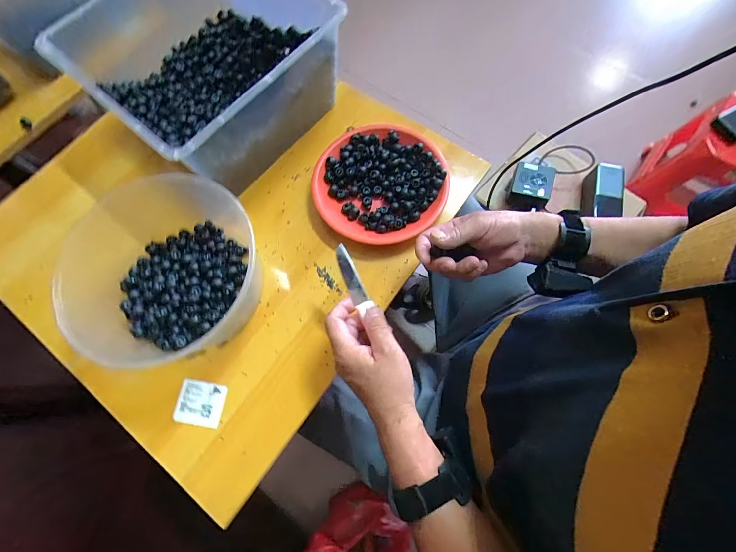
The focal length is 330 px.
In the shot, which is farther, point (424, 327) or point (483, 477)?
point (424, 327)

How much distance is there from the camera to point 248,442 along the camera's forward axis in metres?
0.403

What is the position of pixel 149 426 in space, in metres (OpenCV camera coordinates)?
(-0.270, 0.186, 0.404)

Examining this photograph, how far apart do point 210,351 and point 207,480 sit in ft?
0.497

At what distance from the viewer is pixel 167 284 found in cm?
43.6

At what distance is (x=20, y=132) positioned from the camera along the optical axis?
1.774ft

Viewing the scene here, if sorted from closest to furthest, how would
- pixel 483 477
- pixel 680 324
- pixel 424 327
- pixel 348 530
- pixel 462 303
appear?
pixel 680 324 < pixel 483 477 < pixel 462 303 < pixel 348 530 < pixel 424 327

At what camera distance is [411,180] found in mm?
476

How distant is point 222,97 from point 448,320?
1.666 feet

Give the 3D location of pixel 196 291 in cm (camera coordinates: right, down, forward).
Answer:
(-22.7, 2.1, 43.4)

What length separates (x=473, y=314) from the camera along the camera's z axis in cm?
53.7

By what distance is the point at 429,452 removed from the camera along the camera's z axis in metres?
0.308

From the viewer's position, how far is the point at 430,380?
0.520 metres

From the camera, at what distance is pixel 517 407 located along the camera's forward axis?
0.280 m

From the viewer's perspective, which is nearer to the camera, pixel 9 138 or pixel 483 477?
pixel 483 477

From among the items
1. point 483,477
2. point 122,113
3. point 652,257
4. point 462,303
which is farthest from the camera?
point 462,303

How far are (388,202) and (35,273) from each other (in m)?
0.519

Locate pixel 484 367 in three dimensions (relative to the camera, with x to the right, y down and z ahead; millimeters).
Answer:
(127, 100, 359)

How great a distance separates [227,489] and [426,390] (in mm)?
292

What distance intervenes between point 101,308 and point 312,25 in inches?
19.52

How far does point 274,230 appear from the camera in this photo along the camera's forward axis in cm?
48.0

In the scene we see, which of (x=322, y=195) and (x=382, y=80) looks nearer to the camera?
(x=322, y=195)

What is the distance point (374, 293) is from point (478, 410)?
0.191 meters
